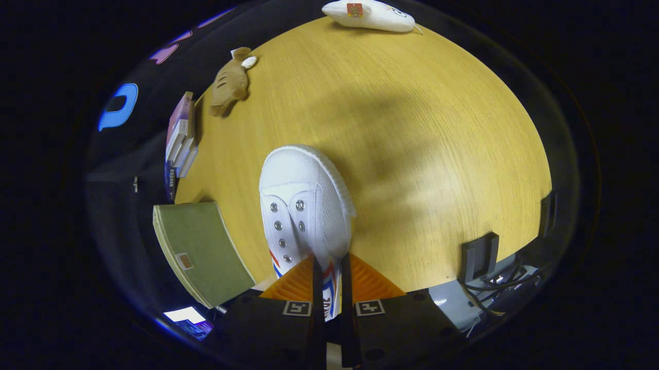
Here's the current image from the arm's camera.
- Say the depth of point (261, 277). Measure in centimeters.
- Around 26.4 cm
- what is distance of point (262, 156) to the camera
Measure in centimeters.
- Around 22.6 cm
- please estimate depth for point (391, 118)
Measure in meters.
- Around 0.150 m
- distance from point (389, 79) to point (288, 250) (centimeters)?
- Around 22.7 cm
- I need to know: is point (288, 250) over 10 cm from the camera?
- Yes
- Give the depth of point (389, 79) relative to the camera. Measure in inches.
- Around 5.6 in
